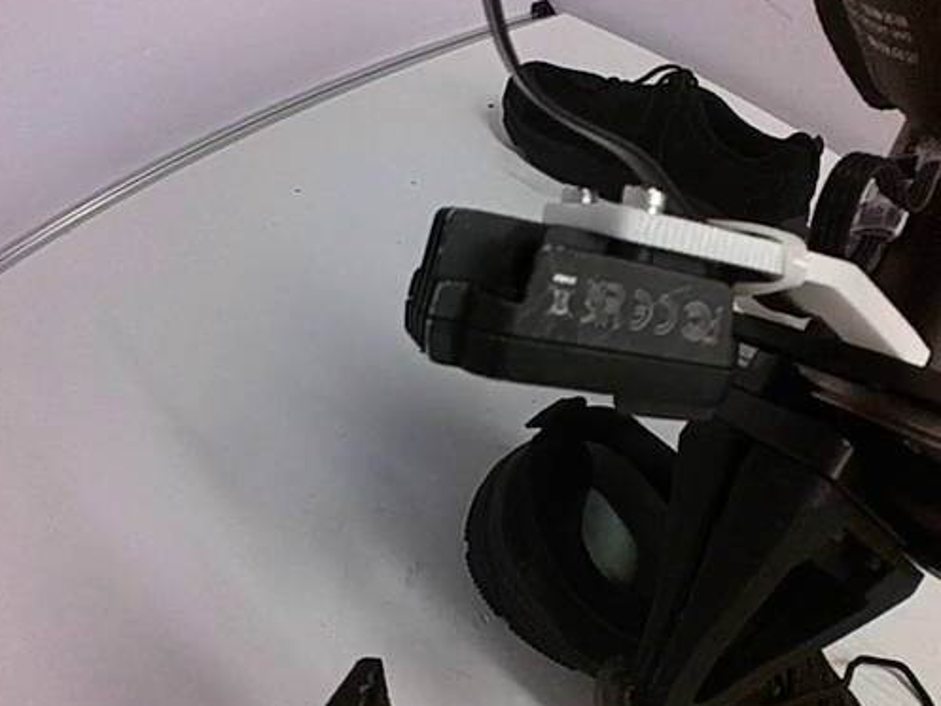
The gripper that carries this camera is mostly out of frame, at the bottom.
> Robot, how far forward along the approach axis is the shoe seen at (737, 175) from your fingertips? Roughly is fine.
36 centimeters from the fingertips.
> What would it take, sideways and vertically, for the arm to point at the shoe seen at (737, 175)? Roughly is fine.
Shift it 16 centimeters right and 2 centimeters up.
